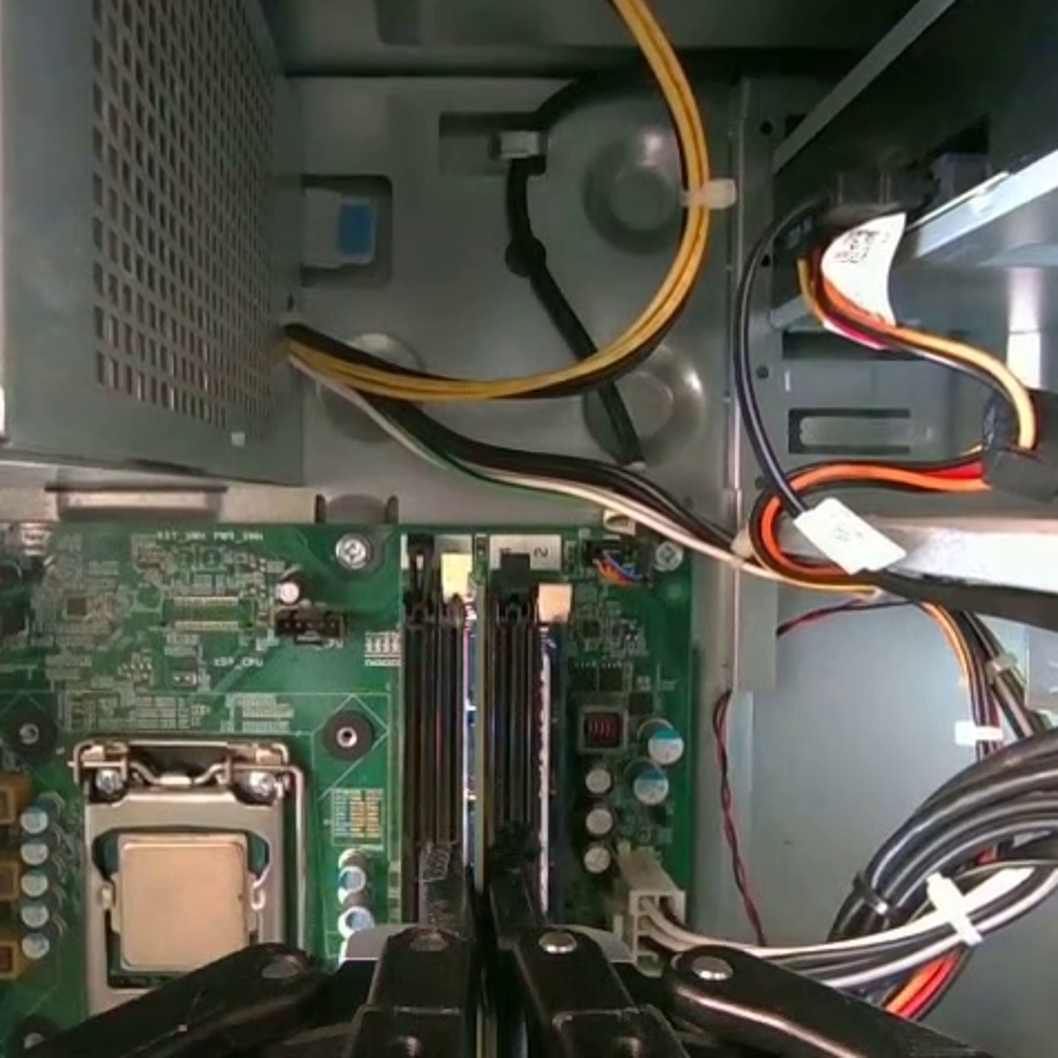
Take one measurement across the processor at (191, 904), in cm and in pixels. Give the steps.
Real size ≈ 3.0 cm
Edge pixels: (116, 904), (248, 904)
Size in pixels = 248 - 116 = 132 px
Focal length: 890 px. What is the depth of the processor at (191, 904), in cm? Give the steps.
Depth = focal length * real size / size in pixels = 890 * 3.0 / 132 = 20.2 cm
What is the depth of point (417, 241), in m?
0.213
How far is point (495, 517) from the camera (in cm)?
21.1
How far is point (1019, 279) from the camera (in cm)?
15.8
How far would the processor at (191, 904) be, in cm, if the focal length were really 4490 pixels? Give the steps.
Depth = focal length * real size / size in pixels = 4490 * 3.0 / 132 = 102.0 cm
